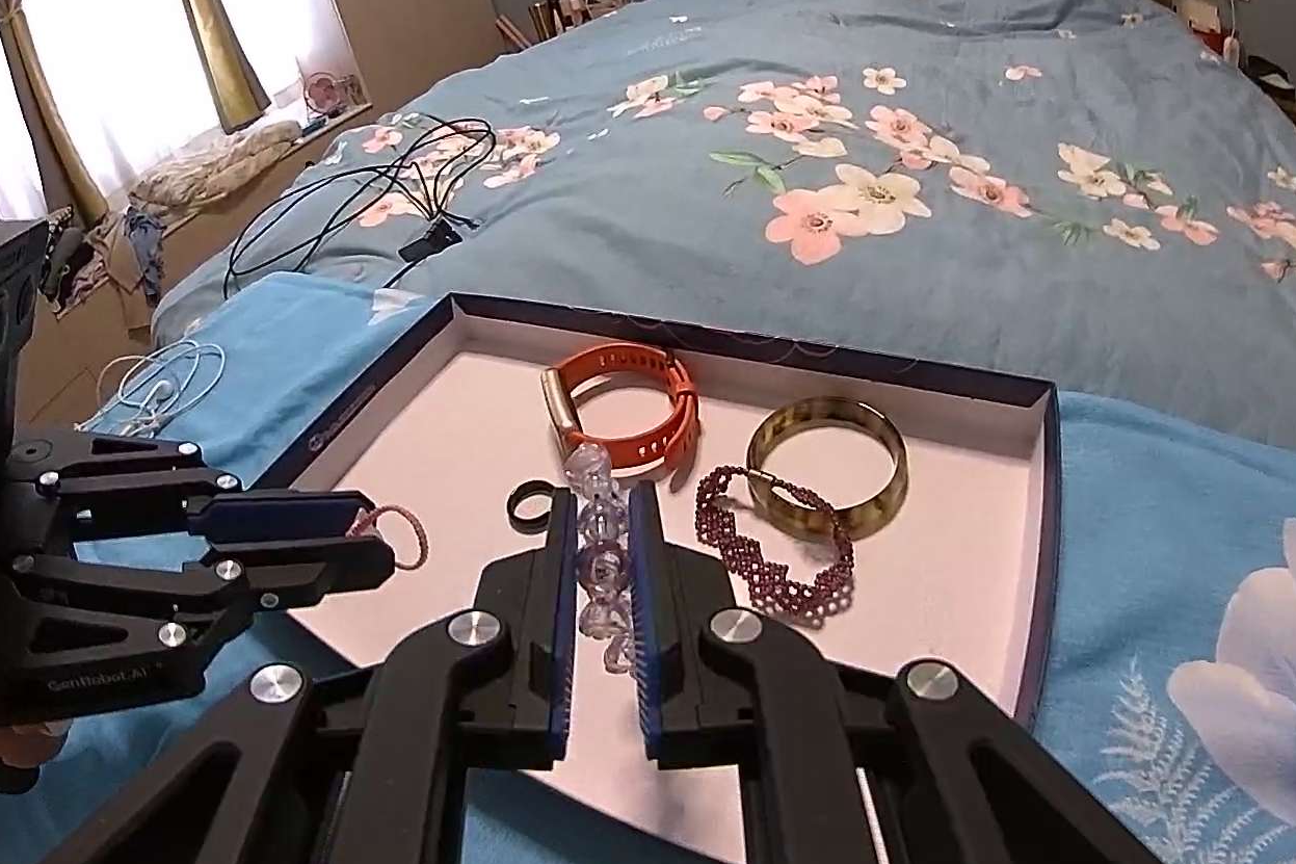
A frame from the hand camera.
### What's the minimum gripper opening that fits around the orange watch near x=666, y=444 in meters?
0.060

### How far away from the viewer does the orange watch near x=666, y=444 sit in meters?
0.247

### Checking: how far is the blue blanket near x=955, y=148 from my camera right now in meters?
0.592

